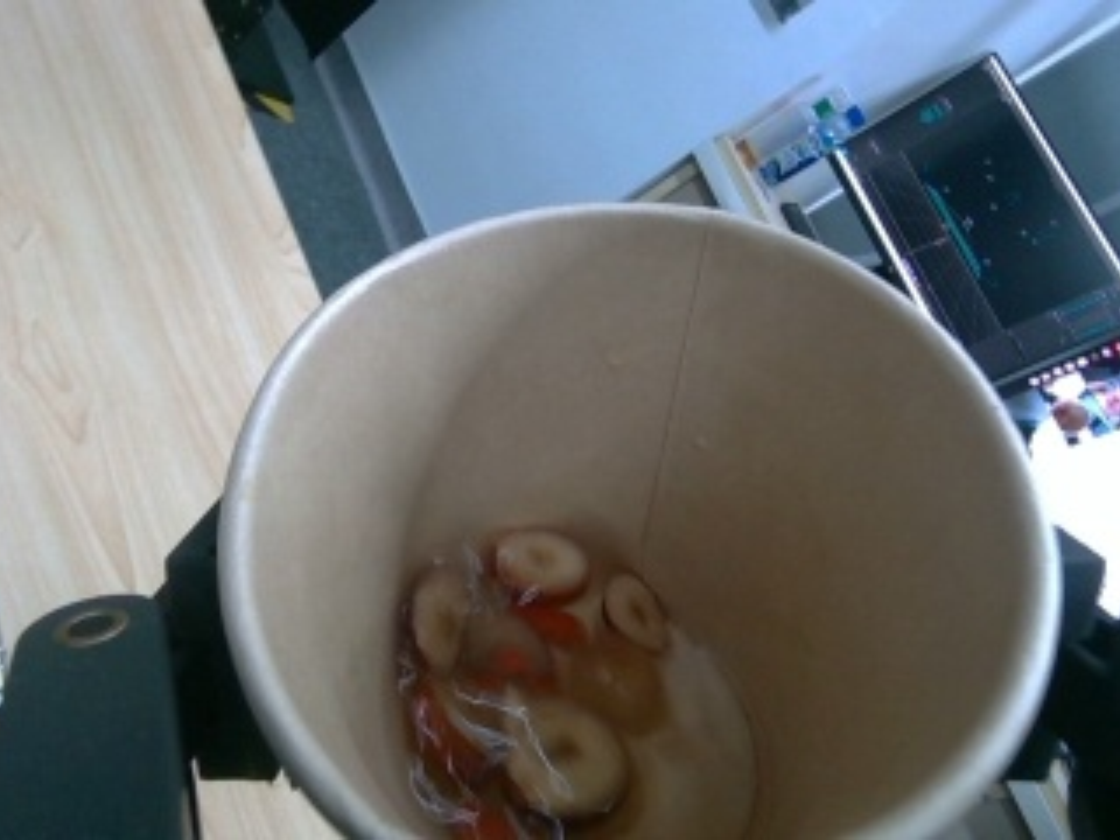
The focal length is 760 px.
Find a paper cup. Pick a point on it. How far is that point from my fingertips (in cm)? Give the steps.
Where the fingertips would meet: pixel (590, 464), depth ≈ 11.2 cm
Paper cup: pixel (631, 376), depth ≈ 11.6 cm
Forward = object depth - fingertip depth = 11.6 - 11.2 = 0.4 cm
Right of the fingertips ≈ 0.7 cm
Down from the fingertips ≈ -1.3 cm
Straight-line distance = √(forward² + right² + down²) = √(0.4² + 0.7² + (-1.3)²) = 1.5 cm
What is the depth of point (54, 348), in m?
0.346
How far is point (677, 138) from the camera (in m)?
1.413
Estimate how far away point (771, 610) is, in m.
0.118
